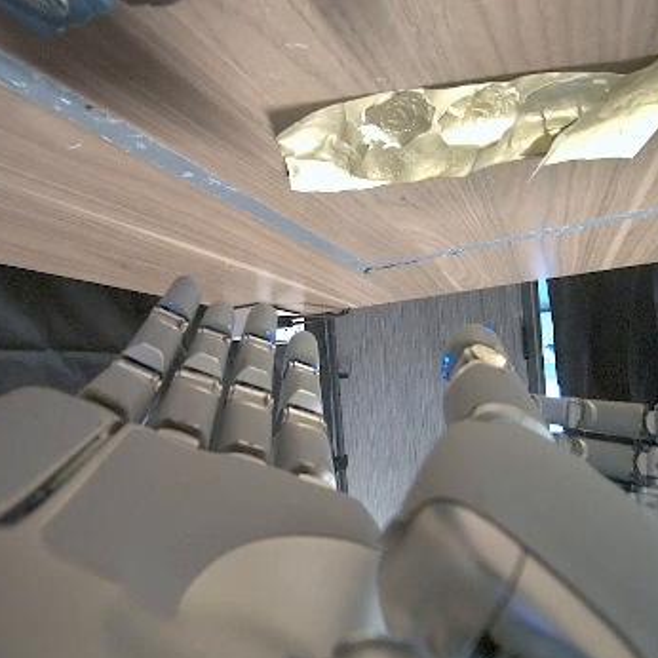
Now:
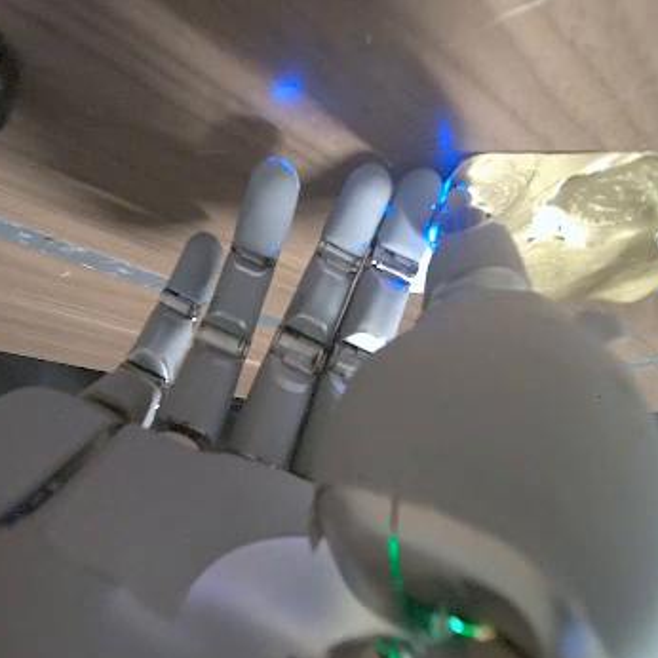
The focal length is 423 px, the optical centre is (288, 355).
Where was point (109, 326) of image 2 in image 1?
[73, 207]
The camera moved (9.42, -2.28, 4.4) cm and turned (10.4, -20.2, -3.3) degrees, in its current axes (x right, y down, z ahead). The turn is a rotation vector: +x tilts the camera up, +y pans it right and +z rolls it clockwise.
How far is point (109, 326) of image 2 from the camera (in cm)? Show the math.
Same point in image 1: (73, 207)
Lens distortion: small, but non-square pixels can throw off triangulation
Estimated depth ≈ 29.4 cm
